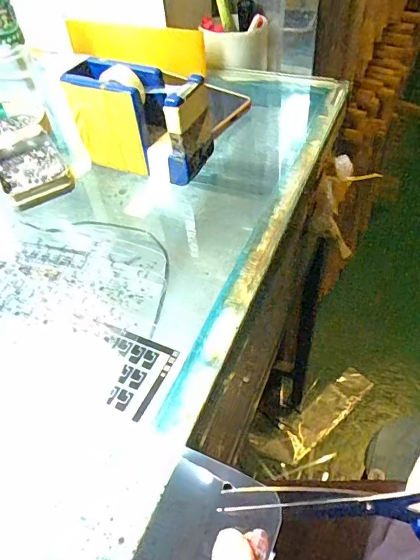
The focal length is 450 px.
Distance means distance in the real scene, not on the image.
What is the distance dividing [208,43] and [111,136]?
0.22 meters

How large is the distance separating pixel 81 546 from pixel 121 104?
0.999ft

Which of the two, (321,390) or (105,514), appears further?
(321,390)

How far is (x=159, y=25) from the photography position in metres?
0.52

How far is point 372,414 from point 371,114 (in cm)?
68.9

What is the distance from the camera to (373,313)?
115.3cm

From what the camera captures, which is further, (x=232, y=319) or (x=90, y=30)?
(x=90, y=30)

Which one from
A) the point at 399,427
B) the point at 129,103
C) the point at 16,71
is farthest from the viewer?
the point at 399,427

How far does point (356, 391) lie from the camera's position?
3.477 ft

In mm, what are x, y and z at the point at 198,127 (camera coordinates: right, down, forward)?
(-9, -123, 358)

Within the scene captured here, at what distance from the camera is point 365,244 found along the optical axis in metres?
1.22

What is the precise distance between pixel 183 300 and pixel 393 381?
0.76 m

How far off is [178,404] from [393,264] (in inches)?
42.94

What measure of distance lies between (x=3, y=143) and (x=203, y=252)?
253 millimetres

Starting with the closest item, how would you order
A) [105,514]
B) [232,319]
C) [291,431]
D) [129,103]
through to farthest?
[105,514] < [232,319] < [129,103] < [291,431]

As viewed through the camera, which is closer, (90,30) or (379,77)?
(90,30)

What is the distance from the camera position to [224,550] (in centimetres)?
20.4

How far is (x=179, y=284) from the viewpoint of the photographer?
531 mm

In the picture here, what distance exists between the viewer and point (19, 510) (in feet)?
0.76

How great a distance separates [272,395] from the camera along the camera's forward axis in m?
1.06

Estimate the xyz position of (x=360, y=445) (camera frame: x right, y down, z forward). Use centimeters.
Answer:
(32.8, 36.1, 97.1)

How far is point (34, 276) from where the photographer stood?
1.099 ft

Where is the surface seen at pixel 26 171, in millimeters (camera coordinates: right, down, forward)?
(-175, -103, 424)
